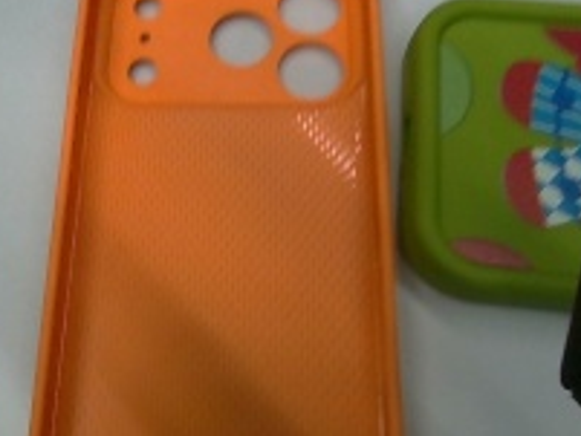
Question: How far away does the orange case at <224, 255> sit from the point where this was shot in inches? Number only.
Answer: 5.8

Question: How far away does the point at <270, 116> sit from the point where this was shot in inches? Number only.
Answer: 6.3

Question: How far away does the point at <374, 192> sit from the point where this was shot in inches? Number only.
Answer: 6.1

